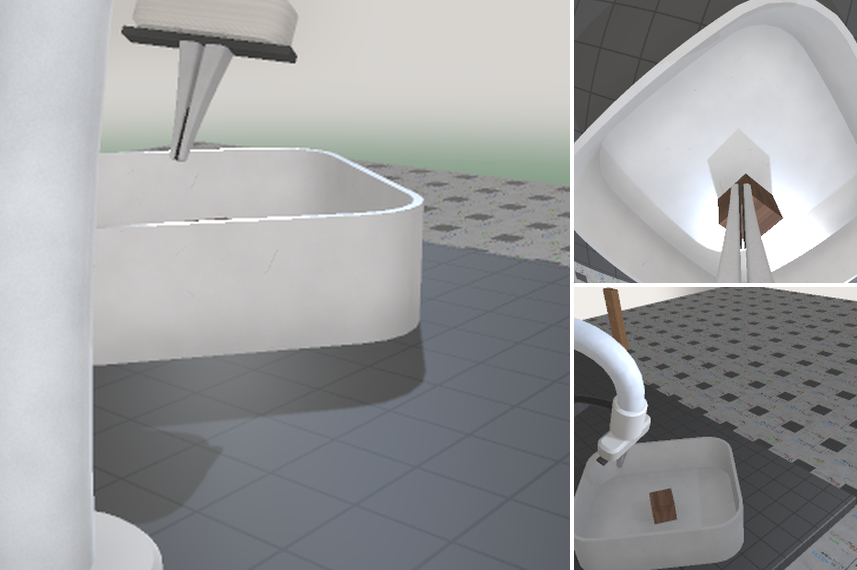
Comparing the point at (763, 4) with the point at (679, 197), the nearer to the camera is the point at (763, 4).
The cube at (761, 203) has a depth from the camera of 19.9 cm.
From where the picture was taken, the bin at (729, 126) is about 22.1 cm away.
